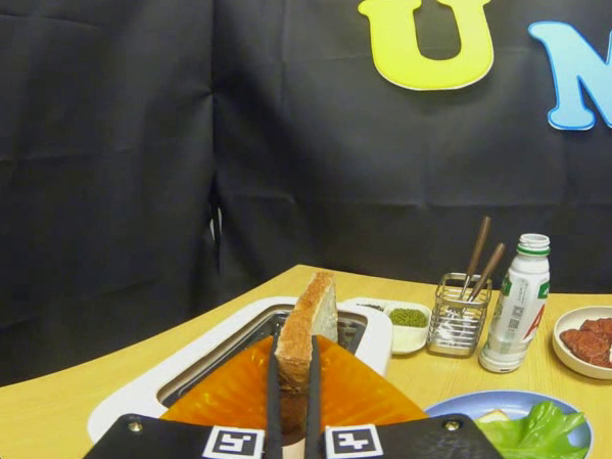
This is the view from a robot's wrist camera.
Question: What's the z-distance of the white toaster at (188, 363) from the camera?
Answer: 18.0 cm

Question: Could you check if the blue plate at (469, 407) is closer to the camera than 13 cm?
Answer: no

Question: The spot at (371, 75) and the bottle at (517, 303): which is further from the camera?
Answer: the spot at (371, 75)

